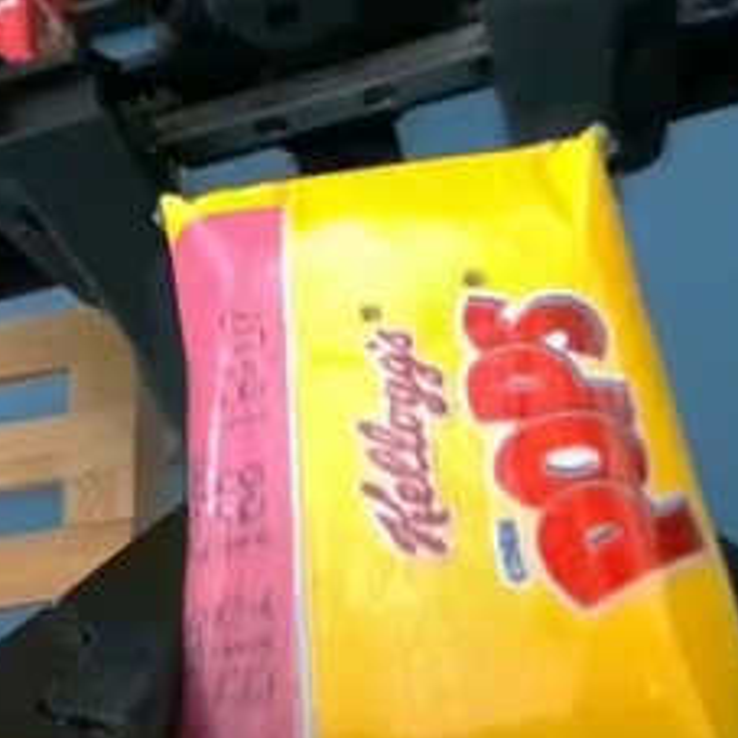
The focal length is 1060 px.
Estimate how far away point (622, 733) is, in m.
0.06
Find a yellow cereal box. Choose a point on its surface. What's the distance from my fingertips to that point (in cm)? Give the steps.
Where the fingertips would meet: pixel (419, 516), depth ~ 11.0 cm
Yellow cereal box: pixel (482, 733), depth ~ 6.6 cm
Forward = object depth - fingertip depth = 6.6 - 11.0 = -4.4 cm
Right of the fingertips ~ 0.0 cm
Down from the fingertips ~ 0.6 cm
Distance = sqrt(forward**2 + right**2 + down**2) = sqrt((-4.4)**2 + 0.0**2 + 0.6**2) = 4.4 cm
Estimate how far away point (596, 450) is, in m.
0.08
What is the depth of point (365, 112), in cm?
19.0
